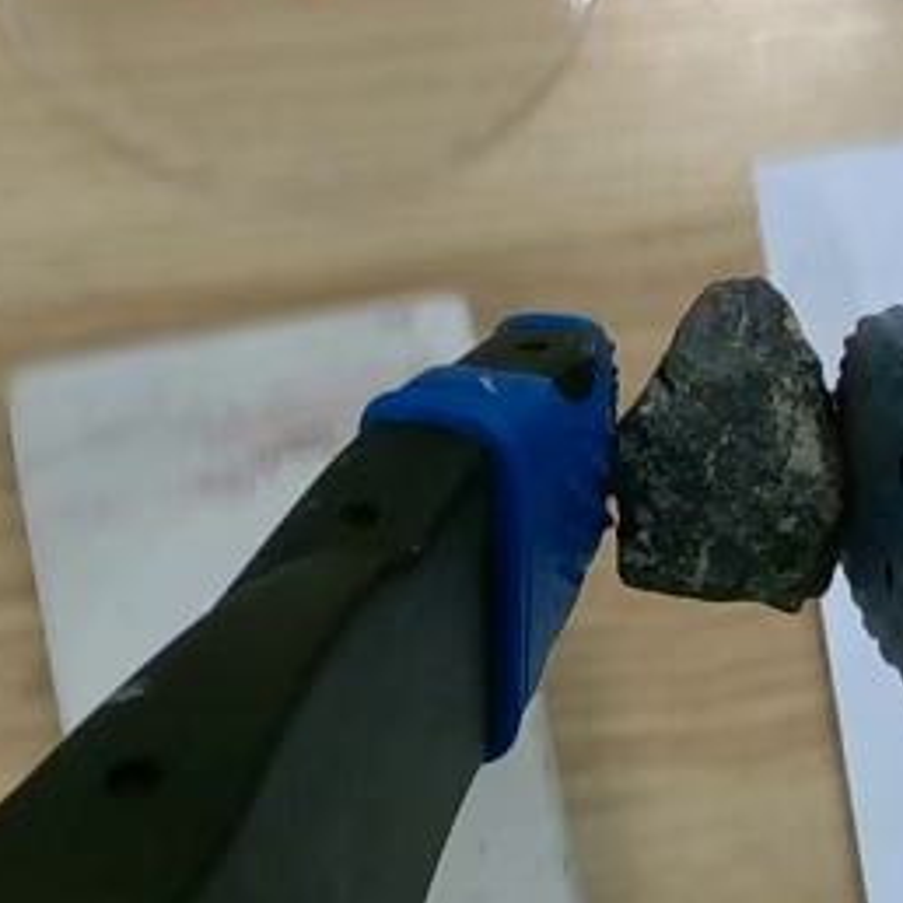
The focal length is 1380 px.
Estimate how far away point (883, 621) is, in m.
0.129
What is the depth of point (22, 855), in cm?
6.8
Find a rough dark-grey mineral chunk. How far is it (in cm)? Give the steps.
Pixel: (729, 446)
Edge pixels: (728, 281), (728, 600)
Size in the image = 600 - 281 = 319 px
Real size ≈ 3.1 cm
Distance from the camera = focal length · real size / size in the image = 1380 · 3.1 / 319 = 13.4 cm
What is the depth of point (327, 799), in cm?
8.5
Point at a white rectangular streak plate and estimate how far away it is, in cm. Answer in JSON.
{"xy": [229, 474], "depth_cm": 17.5}
